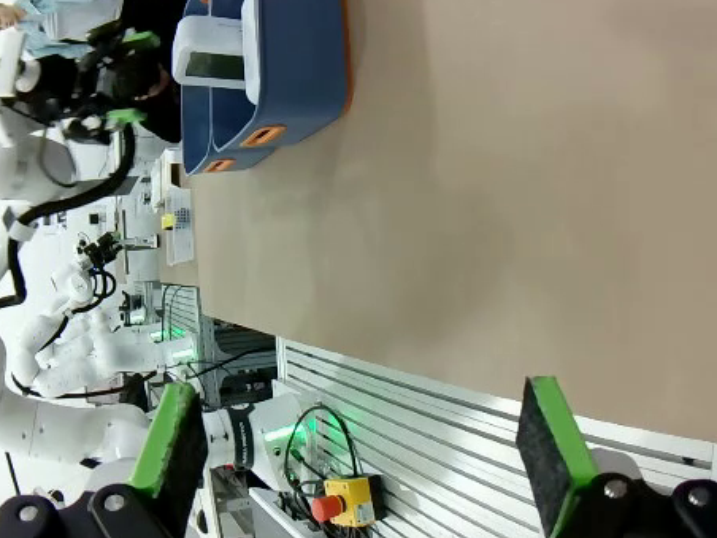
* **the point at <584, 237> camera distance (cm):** 30.2
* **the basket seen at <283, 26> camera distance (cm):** 49.3
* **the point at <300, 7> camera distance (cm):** 50.3
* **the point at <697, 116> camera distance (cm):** 23.1
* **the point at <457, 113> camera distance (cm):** 39.4
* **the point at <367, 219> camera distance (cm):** 52.4
